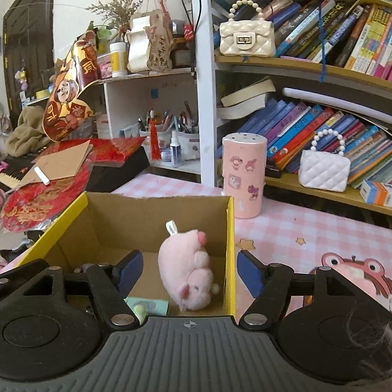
What is the depth value of the point at [269, 117] (cm)?
Roughly 52.2 cm.
Camera distance of the pink plush pig @ [189, 271] (cm)?
26.5 cm or so.
I need to know which of the point at [245, 381] and the point at [25, 177] is farther from the camera.
The point at [25, 177] is more distant.
